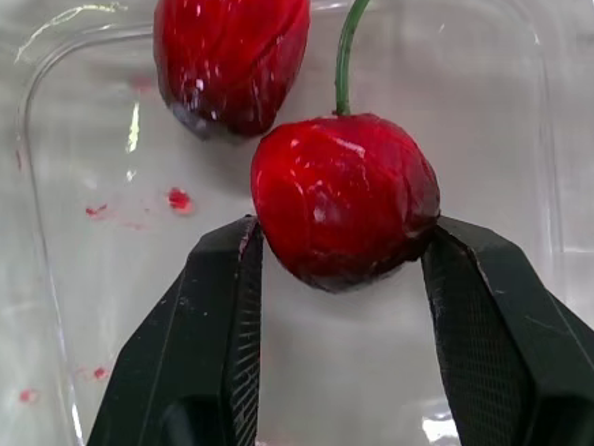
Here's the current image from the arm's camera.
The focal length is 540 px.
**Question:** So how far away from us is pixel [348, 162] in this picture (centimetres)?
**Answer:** 8.6

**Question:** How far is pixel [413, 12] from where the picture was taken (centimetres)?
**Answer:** 10.3

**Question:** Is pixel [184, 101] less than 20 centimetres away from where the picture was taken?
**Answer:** yes

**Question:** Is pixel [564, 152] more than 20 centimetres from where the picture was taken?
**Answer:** no

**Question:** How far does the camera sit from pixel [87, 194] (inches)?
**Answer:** 4.4

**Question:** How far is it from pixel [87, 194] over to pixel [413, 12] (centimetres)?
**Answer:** 7.7

